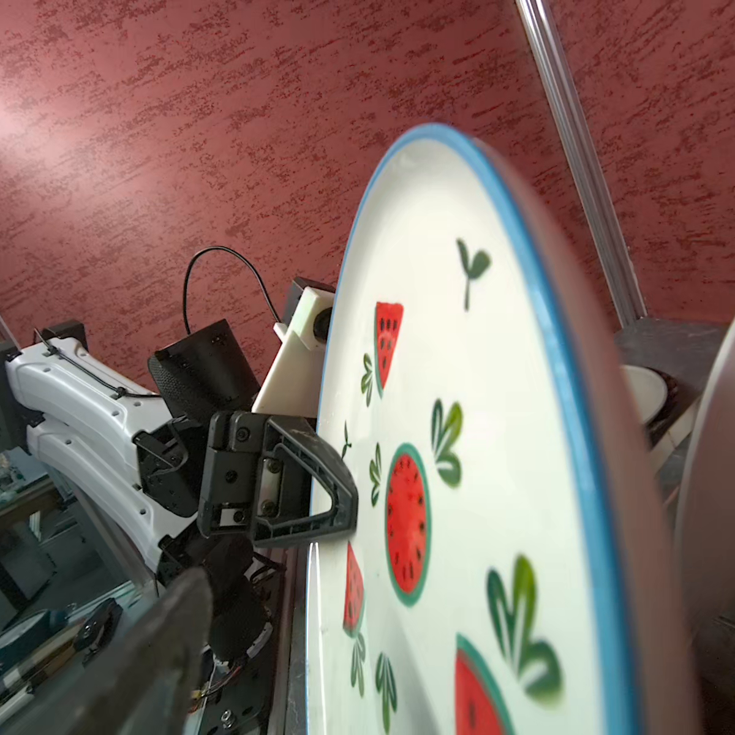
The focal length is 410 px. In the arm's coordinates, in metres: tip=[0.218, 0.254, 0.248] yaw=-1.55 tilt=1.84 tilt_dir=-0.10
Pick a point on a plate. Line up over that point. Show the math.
Plate: at (492, 608)
Going straight down, the gripper lands at: (421, 688)
Offset right in the picture ≈ 0.024 m
Offset up in the picture ≈ -0.019 m (measured parallel to the ground, though from here the point appears above the landing spot)
Picture right, in the arm's axes = (cos(yaw), sin(yaw)) = (cos(-1.55), sin(-1.55)) = (0.021, -1.000)
Picture up, in the arm's axes = (-sin(yaw), cos(yaw)) = (1.000, 0.021)
Move = offset right · picture right + offset up · picture up = 0.024 · (0.021, -1.000) + (-0.019) · (1.000, 0.021) = (-0.018, -0.024) m
Target = tip + move = (0.218, 0.254) + (-0.018, -0.024) = (0.200, 0.230) m
Distance to move = √((-0.018)² + (-0.024)²) = 0.030 m
Lined up before moving (within 0.02 m)? 0.030 ≥ 0.02, so no
